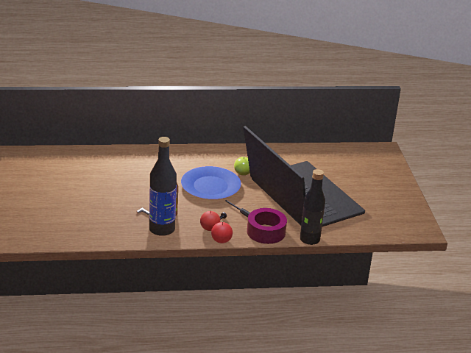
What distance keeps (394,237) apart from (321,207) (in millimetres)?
271

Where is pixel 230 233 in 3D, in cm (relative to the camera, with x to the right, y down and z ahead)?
(-1.4, 16.3, 275.7)

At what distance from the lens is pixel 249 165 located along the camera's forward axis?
3.037 m

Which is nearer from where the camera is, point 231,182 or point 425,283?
point 231,182

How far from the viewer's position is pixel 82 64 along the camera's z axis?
5.243m

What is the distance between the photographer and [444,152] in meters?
4.677

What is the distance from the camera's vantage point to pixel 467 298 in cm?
374.7

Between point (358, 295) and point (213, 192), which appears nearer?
point (213, 192)

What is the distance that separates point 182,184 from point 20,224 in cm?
51.3

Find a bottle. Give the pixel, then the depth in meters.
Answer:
(163,193), 2.713 meters

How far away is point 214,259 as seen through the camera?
11.871 feet

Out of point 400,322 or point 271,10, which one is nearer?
point 400,322

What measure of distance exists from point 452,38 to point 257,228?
3.086 metres

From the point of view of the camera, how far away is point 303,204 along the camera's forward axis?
279.1 centimetres

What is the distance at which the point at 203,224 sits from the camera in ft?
9.193

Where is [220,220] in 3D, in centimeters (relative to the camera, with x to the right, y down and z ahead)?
(-4.4, 12.8, 282.2)

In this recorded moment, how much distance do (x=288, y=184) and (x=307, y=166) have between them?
12.92 inches

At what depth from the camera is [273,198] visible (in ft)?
9.779
